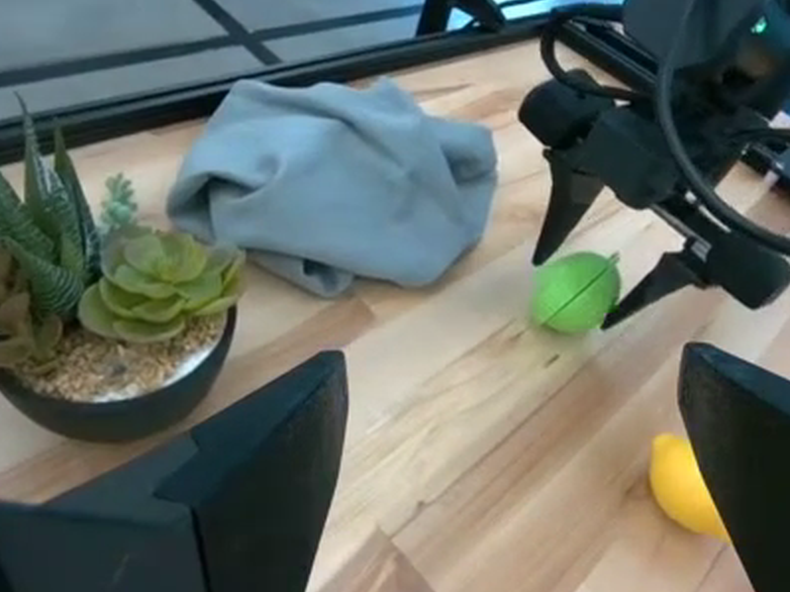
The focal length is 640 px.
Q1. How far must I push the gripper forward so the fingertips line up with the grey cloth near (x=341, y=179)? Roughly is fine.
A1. I'd say 29 centimeters.

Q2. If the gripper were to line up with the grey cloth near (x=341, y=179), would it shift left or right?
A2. Left, I think.

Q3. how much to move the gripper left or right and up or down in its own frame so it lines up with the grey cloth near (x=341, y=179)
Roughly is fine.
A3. It's 8 centimeters to the left and 3 centimeters down.

